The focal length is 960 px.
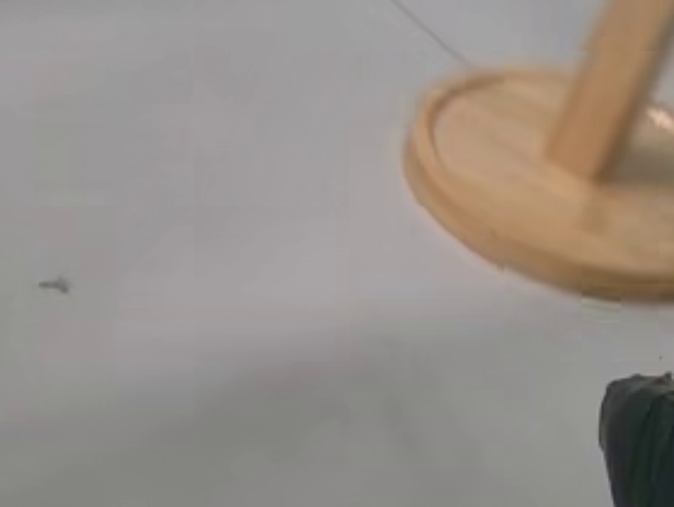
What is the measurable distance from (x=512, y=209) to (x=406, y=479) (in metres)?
0.121

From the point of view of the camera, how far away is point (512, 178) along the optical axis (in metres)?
0.348

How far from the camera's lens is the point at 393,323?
294 mm

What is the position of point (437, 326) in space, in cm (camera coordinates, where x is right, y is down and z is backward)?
(2.9, 2.2, -29.7)

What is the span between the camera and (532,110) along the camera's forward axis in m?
0.385

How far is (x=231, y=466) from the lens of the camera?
237mm

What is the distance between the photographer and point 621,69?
1.106 feet

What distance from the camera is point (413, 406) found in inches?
10.55

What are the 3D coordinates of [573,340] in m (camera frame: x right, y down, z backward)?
(0.071, 0.027, -0.306)

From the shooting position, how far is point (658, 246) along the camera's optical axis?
0.335 m

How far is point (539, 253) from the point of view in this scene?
0.323m

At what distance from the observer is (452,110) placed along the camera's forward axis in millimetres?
376

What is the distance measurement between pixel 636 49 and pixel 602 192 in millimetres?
49

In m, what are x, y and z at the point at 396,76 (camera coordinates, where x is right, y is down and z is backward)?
(0.023, -0.072, -0.407)

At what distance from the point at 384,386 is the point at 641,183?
0.471ft
